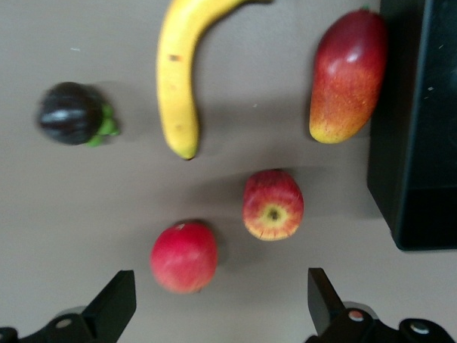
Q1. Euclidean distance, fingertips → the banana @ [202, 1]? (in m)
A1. The banana @ [202, 1] is 0.222 meters away.

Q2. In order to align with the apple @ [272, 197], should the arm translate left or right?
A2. I'd say right.

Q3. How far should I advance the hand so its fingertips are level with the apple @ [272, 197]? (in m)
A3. It's 0.129 meters.

